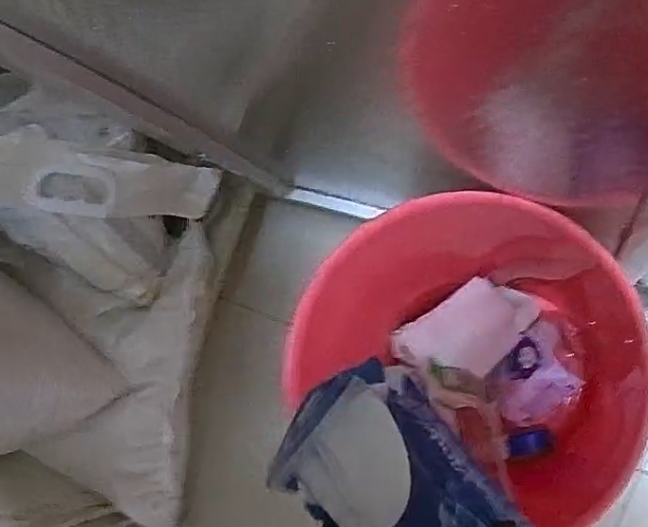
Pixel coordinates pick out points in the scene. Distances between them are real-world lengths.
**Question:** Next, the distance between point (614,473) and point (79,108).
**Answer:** 420 mm

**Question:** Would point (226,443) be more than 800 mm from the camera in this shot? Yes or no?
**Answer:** no

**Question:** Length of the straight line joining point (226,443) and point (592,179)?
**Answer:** 488 mm

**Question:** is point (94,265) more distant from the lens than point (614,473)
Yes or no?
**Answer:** yes

